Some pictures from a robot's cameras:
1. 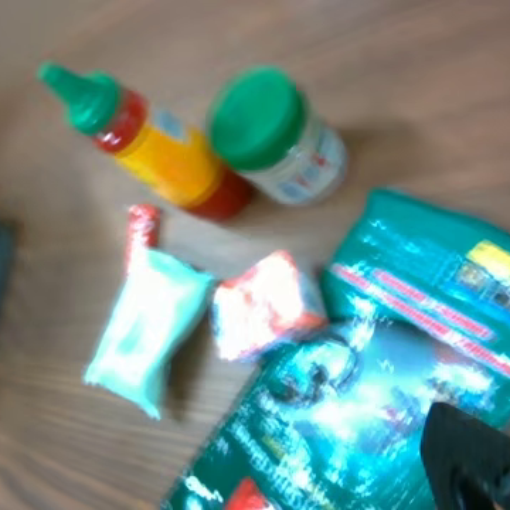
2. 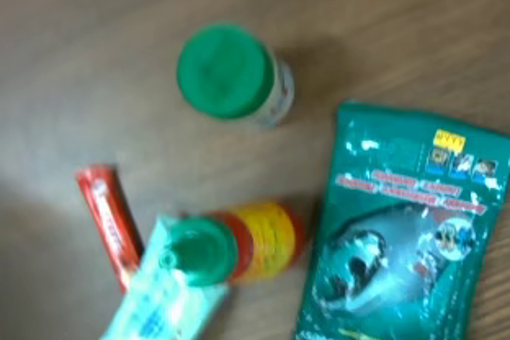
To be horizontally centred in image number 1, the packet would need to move right.
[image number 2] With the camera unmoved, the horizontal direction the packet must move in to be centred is left.
